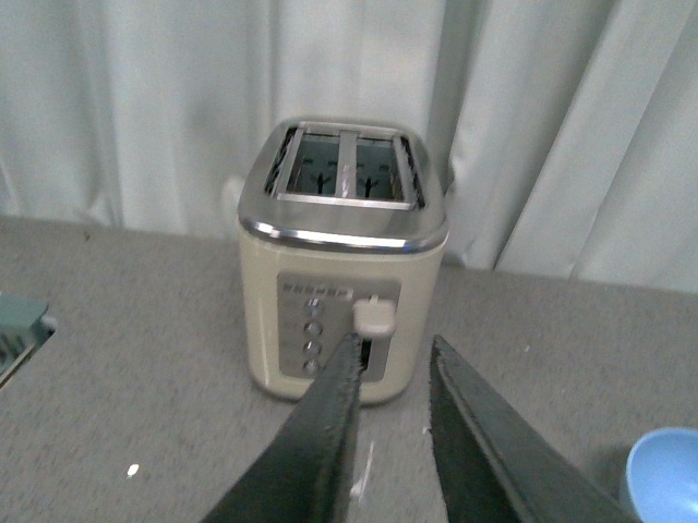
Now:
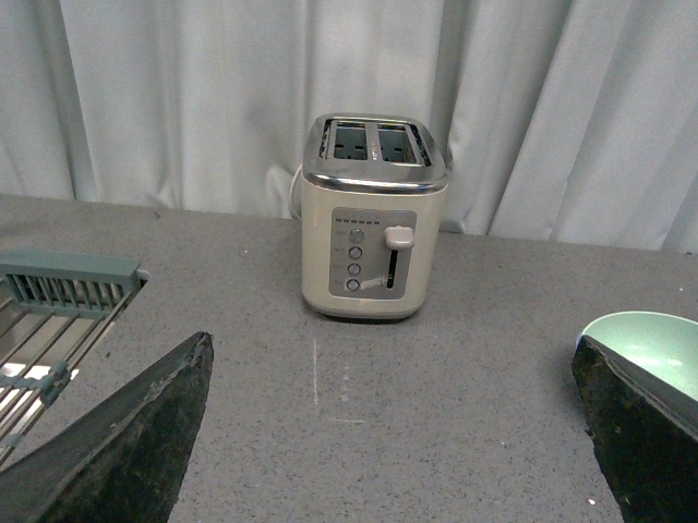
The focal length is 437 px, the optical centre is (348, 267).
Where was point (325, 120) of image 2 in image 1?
[287, 128]
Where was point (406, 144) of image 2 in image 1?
[393, 165]
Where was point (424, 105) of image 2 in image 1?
[421, 106]
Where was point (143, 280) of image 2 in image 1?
[50, 330]
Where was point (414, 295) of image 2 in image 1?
[398, 377]
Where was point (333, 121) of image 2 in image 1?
[298, 130]
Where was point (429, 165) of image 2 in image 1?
[422, 205]
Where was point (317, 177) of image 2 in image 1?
[257, 226]
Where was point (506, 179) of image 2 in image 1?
[521, 204]
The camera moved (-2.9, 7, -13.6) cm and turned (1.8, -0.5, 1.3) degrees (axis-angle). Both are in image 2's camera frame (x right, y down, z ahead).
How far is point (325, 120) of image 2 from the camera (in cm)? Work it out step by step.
Match in image 1: (287, 128)
Lens distortion: small
Corrected for the turn = (287, 128) rotated by (-1.8, 0.5, -1.3) degrees = (288, 144)
Parallax in x = 288 - 325 = -37 px
Pixels from centre = 288 - 348 = -60 px
Depth = (focal length · move right - pixels from centre · move ahead) / parallax = (437 · (-2.9) - (-60) · (-13.6)) / (-37) = (-1267.3 - 816) / (-37) = -2083.3 / (-37) = 56.3 cm
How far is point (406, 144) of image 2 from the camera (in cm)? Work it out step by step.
Match in image 1: (393, 165)
Lens distortion: small
Corrected for the turn = (393, 165) rotated by (-1.8, 0.5, -1.3) degrees = (394, 178)
Parallax in y = 178 - 144 = 34 px
Pixels from centre = 178 - 267 = -89 px
Depth = (focal length · move down - pixels from centre · move ahead) / parallax = (437 · 7 - (-89) · (-13.6)) / 34 = (3059 - 1210.4) / 34 = 1848.6 / 34 = 54.4 cm
